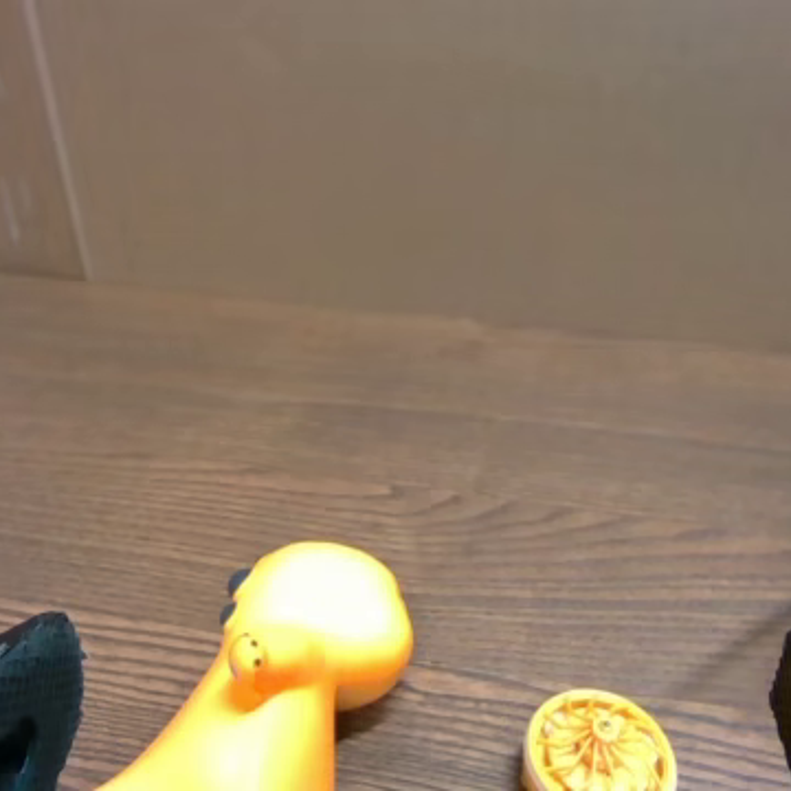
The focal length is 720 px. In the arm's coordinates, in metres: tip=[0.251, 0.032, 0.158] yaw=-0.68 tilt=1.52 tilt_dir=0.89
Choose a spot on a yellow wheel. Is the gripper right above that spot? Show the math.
Yellow wheel: at (598, 741)
Where the gripper would land: below the picture
Error right in the picture ≈ 0.066 m
Error up in the picture ≈ 0.092 m
Picture right, in the arm's axes = (cos(yaw), sin(yaw)) = (cos(-0.68), sin(-0.68)) = (0.778, -0.629)
Picture up, in the arm's axes = (-sin(yaw), cos(yaw)) = (0.629, 0.778)
Move = error right × picture right + error up × picture up = 0.066 × (0.778, -0.629) + 0.092 × (0.629, 0.778) = (0.109, 0.030) m
Target = tip + move = (0.251, 0.032) + (0.109, 0.030) = (0.360, 0.062) m
Distance to move = √(0.109² + 0.030²) = 0.113 m
Lined up (within 0.02 m)? 0.113 ≥ 0.02, so no
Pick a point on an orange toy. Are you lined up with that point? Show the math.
Orange toy: at (280, 671)
Where the gripper would land: below the picture
Error right in the picture ≈ -0.040 m
Error up in the picture ≈ 0.078 m
Picture right, in the arm's axes = (cos(yaw), sin(yaw)) = (cos(-0.68), sin(-0.68)) = (0.778, -0.629)
Picture up, in the arm's axes = (-sin(yaw), cos(yaw)) = (0.629, 0.778)
Move = error right × picture right + error up × picture up = -0.040 × (0.778, -0.629) + 0.078 × (0.629, 0.778) = (0.018, 0.086) m
Target = tip + move = (0.251, 0.032) + (0.018, 0.086) = (0.269, 0.118) m
Distance to move = √(0.018² + 0.086²) = 0.088 m
Lined up (within 0.02 m)? 0.088 ≥ 0.02, so no
